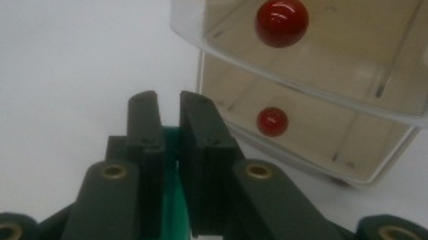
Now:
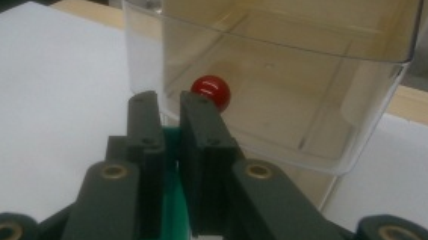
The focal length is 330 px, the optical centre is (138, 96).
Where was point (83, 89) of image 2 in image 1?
[107, 42]
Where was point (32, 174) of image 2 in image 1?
[52, 125]
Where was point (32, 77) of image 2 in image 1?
[52, 28]
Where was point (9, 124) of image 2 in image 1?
[28, 74]
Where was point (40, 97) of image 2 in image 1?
[60, 48]
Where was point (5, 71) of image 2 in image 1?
[23, 22]
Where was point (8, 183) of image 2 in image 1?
[27, 133]
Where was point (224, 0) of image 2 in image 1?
out of view
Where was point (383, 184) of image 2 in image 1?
out of view
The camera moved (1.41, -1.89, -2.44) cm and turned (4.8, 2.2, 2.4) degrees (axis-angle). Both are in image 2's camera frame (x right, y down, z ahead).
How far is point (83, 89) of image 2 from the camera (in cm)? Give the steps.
Same point in image 1: (107, 42)
Lens distortion: small
With the camera's turn undone = (107, 42) rotated by (-4.8, -2.2, -2.4) degrees = (93, 71)
Shift in y = 71 - 89 = -18 px
Pixels from centre = 71 - 96 = -25 px
Depth = (focal length × move down - pixels from centre × move ahead) / shift = (330 × (-1.89) - (-25) × (-2.44)) / (-18) = (-623.7 - 61) / (-18) = -684.7 / (-18) = 38.0 cm
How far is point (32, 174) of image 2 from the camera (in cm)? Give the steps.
Same point in image 1: (52, 125)
Lens distortion: small
With the camera's turn undone = (52, 125) rotated by (-4.8, -2.2, -2.4) degrees = (39, 158)
Shift in y = 158 - 174 = -16 px
Pixels from centre = 158 - 96 = 62 px
Depth = (focal length × move down - pixels from centre × move ahead) / shift = (330 × (-1.89) - 62 × (-2.44)) / (-16) = (-623.7 - (-151.28)) / (-16) = -472.42 / (-16) = 29.5 cm
